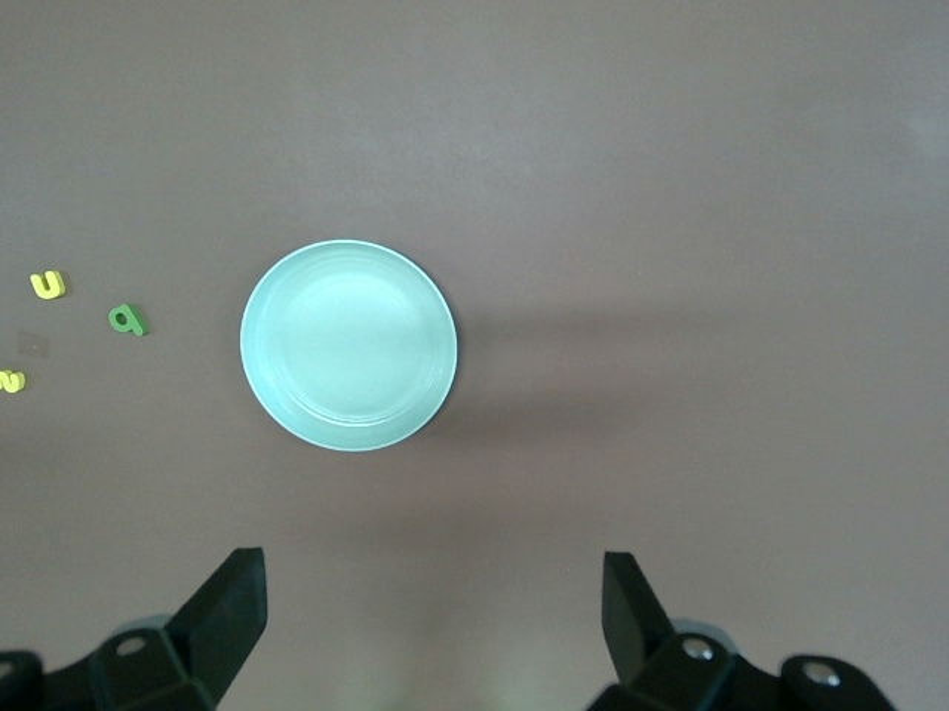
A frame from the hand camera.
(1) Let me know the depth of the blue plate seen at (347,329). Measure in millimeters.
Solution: about 541mm
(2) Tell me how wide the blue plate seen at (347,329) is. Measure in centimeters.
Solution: about 19.8cm
